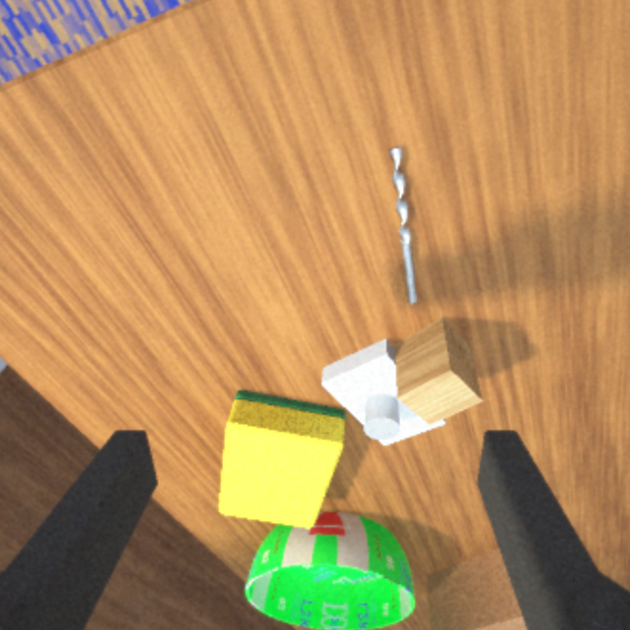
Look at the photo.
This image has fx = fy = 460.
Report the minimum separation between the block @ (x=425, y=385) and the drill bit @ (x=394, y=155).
1.7 centimetres
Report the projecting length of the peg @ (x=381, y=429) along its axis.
1.6 centimetres
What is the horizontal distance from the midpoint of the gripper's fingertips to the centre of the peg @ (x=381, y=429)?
7.3 centimetres
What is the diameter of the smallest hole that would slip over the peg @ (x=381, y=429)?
1.8 centimetres
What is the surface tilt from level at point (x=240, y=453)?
0 degrees
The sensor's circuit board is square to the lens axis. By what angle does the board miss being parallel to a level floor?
39 degrees
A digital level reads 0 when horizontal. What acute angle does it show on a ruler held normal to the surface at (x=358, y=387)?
90 degrees
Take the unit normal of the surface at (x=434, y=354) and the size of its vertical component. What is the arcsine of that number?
0 degrees
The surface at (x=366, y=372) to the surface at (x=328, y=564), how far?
15.5 centimetres
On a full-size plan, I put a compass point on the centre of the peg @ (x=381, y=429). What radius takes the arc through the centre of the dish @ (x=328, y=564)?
19.2 centimetres
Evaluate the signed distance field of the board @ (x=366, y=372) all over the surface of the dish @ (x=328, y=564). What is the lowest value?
9.6 centimetres
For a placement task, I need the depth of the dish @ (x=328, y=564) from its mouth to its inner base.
3.3 centimetres
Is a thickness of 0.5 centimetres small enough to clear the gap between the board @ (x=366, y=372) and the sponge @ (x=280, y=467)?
yes
